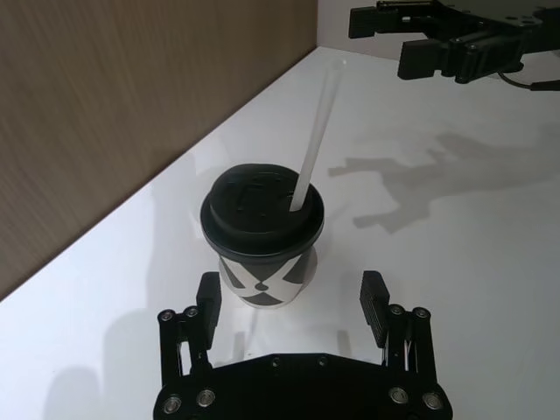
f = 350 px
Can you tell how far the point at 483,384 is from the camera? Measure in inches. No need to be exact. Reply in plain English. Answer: The range from the camera to the point at 483,384 is 10 in.
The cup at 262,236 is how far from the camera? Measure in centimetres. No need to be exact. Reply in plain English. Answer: Along the camera's viewing axis, the cup at 262,236 is 22 cm out.
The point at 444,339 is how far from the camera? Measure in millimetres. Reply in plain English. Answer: Looking through the camera, the point at 444,339 is about 277 mm away.
